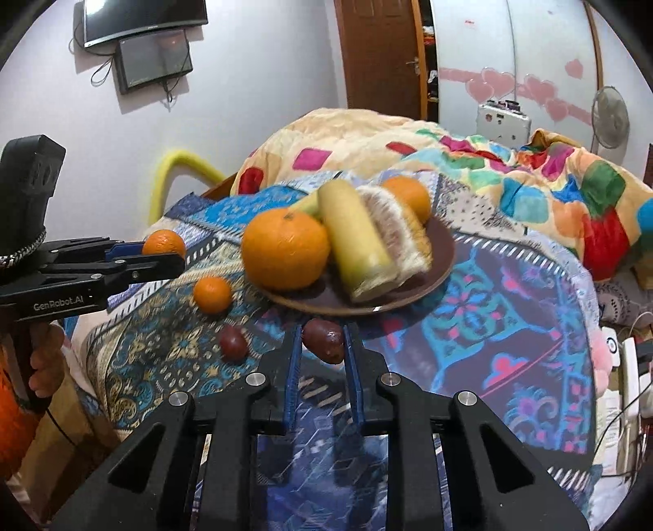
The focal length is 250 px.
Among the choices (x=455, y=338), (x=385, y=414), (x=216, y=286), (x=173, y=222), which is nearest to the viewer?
(x=385, y=414)

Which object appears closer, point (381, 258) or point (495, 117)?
point (381, 258)

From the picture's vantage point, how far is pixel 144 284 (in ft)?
0.801

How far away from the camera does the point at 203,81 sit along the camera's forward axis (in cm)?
101.8

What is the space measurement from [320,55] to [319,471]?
279.3 centimetres

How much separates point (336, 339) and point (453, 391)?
8.5 cm

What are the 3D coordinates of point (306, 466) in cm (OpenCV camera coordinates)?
(-0.6, 10.2, 10.2)

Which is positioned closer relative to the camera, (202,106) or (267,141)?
(267,141)

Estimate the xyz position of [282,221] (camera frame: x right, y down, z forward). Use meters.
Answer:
(-0.026, -0.035, 0.173)

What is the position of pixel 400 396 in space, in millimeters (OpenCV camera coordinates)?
(25, 38, 67)

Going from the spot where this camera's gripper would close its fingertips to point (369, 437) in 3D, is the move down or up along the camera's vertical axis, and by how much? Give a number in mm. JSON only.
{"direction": "down", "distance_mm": 53}

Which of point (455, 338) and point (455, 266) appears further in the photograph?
point (455, 266)

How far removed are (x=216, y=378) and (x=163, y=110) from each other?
53.69 inches

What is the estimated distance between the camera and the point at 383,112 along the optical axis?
87.04 inches

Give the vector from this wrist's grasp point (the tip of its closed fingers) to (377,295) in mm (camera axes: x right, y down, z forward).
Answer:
(37, -21, 31)

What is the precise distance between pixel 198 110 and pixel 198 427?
1531 millimetres

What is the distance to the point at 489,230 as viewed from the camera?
0.237 meters

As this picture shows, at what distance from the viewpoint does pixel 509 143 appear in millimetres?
1073

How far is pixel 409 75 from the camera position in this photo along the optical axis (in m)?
1.792

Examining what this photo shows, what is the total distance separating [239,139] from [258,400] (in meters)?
1.689

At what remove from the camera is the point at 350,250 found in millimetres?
167

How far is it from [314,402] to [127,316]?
0.211m

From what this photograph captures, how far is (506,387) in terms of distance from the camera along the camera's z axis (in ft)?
0.383

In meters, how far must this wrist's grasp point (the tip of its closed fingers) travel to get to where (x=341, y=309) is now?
0.035

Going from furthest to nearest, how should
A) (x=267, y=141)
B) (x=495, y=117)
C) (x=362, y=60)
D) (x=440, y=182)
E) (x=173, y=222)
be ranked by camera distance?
(x=362, y=60) > (x=495, y=117) > (x=267, y=141) > (x=173, y=222) > (x=440, y=182)

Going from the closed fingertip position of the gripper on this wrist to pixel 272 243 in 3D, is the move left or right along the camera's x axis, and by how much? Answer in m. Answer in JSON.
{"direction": "left", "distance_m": 0.032}

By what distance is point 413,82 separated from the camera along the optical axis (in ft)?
6.000
